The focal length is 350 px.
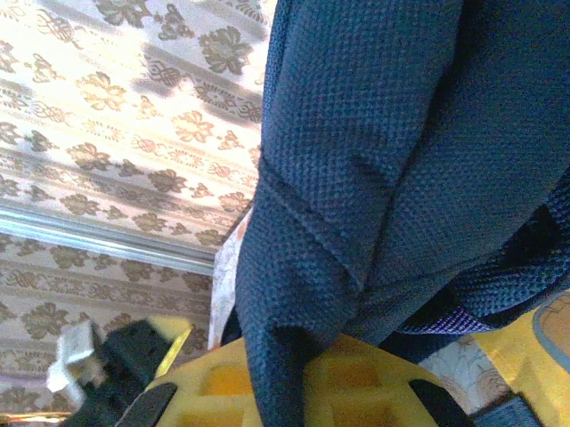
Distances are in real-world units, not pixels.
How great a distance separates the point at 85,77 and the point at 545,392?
1.919ft

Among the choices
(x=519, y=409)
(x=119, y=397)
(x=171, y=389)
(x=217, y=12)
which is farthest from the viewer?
(x=217, y=12)

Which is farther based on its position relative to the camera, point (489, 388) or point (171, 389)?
point (489, 388)

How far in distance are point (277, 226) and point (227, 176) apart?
1.942 ft

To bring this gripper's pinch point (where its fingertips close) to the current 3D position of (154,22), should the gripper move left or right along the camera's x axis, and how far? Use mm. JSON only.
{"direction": "left", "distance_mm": 166}

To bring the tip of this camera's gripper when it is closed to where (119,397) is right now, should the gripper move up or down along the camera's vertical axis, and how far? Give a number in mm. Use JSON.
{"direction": "down", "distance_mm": 109}

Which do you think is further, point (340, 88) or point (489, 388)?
point (489, 388)

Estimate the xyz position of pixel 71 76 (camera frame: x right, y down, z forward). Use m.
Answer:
(-0.299, -0.190, 0.476)

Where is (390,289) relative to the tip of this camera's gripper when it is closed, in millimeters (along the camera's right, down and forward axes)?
(22, -18, -14)

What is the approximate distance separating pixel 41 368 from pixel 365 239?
72.9cm

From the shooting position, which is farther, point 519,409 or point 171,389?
point 519,409

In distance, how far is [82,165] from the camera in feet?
1.986

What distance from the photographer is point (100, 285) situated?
0.713 metres

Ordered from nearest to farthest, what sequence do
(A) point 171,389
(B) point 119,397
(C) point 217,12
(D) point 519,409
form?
(A) point 171,389 → (D) point 519,409 → (B) point 119,397 → (C) point 217,12

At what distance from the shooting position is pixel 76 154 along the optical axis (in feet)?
1.918

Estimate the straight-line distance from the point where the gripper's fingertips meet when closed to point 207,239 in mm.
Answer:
739

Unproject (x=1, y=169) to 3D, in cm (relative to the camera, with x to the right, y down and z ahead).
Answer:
(-50.1, -7.7, 60.1)

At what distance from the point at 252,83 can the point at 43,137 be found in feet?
1.163

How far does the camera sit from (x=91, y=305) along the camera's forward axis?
0.683 m

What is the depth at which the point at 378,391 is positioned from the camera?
0.061 meters

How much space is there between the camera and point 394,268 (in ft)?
0.256

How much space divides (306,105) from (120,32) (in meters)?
0.473

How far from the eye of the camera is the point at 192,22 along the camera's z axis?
1.403 ft

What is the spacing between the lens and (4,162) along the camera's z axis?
1.932 feet

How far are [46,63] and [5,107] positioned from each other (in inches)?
4.48

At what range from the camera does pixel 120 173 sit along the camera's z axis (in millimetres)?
626

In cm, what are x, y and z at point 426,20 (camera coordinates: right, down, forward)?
(2.5, -3.4, 6.1)
